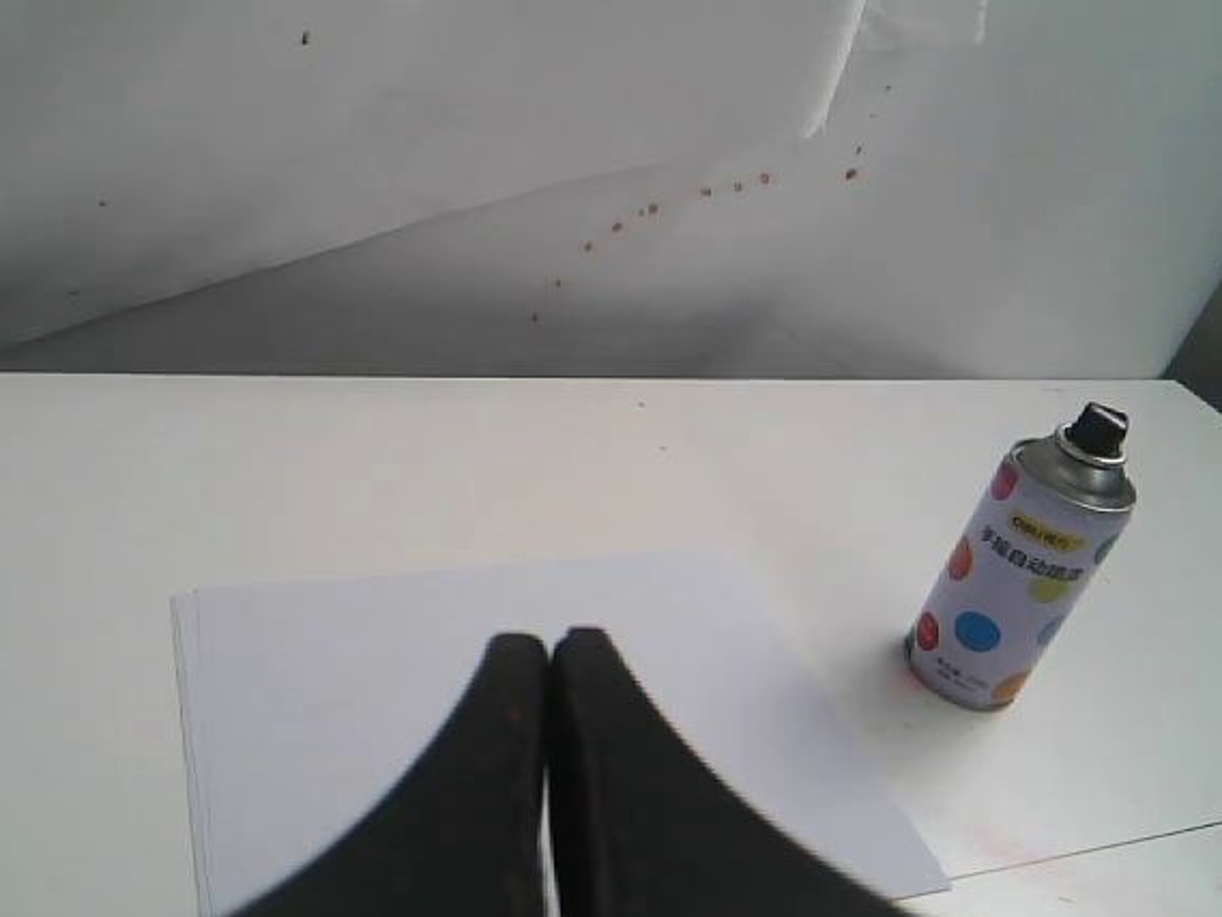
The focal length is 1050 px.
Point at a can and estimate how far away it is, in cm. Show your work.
Position in the image: (1046, 525)
Edge pixels: (951, 698), (1108, 409)
Size in the image = √((1108 − 951)² + (698 − 409)²) = 329 px
Actual size ≈ 16.3 cm
Depth = focal length × actual size / size in the image = 1050 × 16.3 / 329 = 52.0 cm
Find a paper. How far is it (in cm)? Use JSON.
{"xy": [316, 686], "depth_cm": 47.3}
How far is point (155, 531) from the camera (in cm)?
52.6
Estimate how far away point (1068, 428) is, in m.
0.493
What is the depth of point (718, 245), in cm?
81.5
